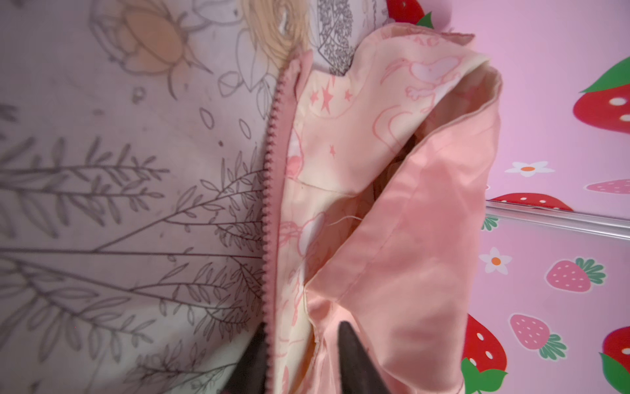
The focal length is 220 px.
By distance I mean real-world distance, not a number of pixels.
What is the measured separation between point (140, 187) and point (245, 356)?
0.186 ft

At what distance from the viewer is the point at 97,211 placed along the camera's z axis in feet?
0.167

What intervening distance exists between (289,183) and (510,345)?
2.238 ft

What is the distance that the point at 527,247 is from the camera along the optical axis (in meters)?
0.520

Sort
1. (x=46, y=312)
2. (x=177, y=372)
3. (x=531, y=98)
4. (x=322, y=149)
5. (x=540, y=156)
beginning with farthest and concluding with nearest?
1. (x=540, y=156)
2. (x=531, y=98)
3. (x=322, y=149)
4. (x=177, y=372)
5. (x=46, y=312)

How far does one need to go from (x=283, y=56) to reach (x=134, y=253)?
0.086 meters

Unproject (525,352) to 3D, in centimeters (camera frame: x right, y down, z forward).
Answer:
(48.1, 29.6, 48.1)

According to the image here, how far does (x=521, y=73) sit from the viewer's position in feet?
0.784

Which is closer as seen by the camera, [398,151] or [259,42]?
[259,42]

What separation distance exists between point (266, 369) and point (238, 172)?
0.066 metres

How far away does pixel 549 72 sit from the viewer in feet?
0.755

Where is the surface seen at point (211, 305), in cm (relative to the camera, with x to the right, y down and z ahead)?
(-3.5, 3.4, 8.1)

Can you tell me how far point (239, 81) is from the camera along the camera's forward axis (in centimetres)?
7.7

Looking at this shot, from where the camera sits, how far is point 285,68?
9.5 cm

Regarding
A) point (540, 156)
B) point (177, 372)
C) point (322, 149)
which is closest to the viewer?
point (177, 372)

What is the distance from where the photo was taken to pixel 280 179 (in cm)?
9.4

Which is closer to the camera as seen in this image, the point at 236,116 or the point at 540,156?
the point at 236,116

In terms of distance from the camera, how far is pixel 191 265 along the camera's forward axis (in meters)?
0.072

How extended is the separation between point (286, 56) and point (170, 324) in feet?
0.341

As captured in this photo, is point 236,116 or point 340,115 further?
point 340,115

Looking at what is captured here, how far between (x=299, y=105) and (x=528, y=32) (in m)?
0.253

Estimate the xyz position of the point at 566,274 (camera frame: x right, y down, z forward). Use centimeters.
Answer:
(56.8, 13.6, 47.9)

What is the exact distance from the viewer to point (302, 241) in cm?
10.6
